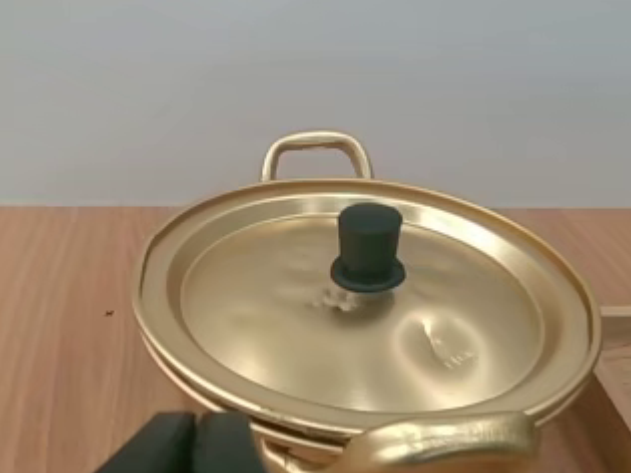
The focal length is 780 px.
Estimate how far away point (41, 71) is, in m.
0.438
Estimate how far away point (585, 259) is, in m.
0.456
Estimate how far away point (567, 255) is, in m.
0.457
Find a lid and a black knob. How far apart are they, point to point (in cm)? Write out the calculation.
Lid: pixel (325, 305), depth ≈ 27.0 cm
Black knob: pixel (365, 269), depth ≈ 27.8 cm
Offset in the image plane ≈ 1.9 cm
Depth offset = 27.8 − 27.0 = 0.8 cm
Total distance = √(offset in the image plane² + depth offset²) = √(1.9² + 0.8²) = 2.1 cm
